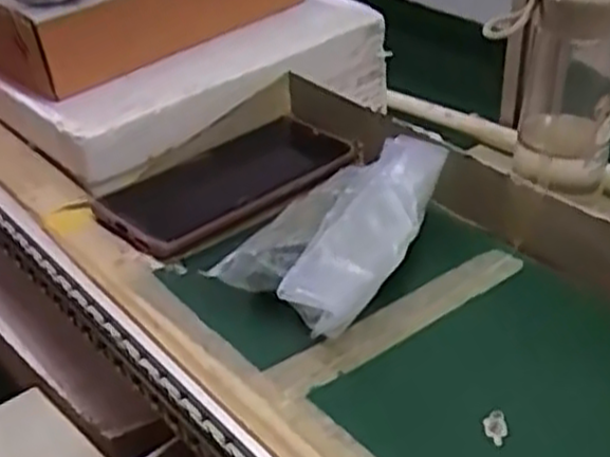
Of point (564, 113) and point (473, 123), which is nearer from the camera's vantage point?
point (564, 113)

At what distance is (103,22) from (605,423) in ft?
1.54

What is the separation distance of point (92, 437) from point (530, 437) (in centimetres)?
27.3

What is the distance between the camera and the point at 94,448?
528 mm

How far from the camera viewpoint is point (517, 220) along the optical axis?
18.40 inches

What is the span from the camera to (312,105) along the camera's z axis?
2.025 feet

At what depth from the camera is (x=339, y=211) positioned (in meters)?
0.45

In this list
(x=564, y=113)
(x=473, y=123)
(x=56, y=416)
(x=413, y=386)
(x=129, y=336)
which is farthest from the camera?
(x=473, y=123)

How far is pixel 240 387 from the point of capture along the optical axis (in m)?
0.40

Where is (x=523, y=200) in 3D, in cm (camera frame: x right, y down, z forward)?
(12.2, -1.6, 45.6)

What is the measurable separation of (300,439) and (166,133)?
31.4 cm

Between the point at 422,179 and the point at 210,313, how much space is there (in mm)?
143

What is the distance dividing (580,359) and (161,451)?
0.799ft

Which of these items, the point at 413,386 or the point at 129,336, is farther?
the point at 129,336

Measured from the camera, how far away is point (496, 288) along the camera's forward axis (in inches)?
17.80

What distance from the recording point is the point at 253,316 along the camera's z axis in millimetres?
452

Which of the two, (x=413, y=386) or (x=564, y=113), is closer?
(x=413, y=386)

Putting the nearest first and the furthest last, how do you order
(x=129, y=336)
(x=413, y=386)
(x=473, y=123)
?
(x=413, y=386)
(x=129, y=336)
(x=473, y=123)

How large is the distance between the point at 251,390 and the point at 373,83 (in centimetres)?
37.6

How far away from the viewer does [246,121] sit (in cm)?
60.1

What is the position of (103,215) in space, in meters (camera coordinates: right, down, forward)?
(-0.129, -0.008, 0.531)

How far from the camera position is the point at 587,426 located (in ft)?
1.48

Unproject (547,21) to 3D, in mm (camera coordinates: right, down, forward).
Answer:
(177, -151, 597)
